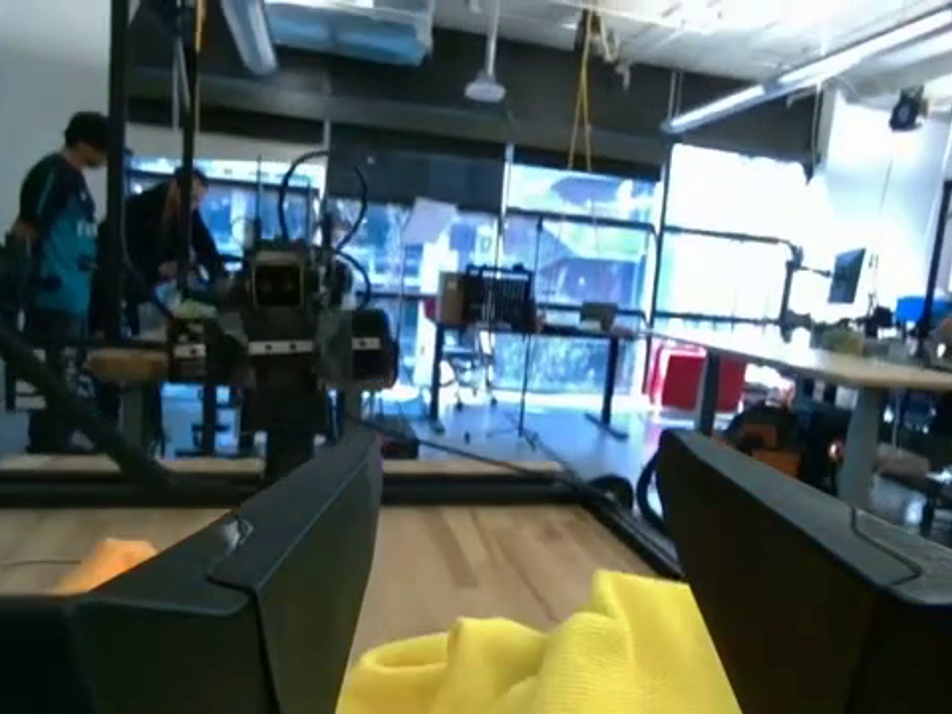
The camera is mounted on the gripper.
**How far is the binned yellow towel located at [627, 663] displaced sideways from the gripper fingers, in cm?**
5.3 cm right.

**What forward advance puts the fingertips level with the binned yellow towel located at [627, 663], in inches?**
About 4.4 in.

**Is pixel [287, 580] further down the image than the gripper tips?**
Yes.

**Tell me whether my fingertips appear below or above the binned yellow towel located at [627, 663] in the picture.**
Above.

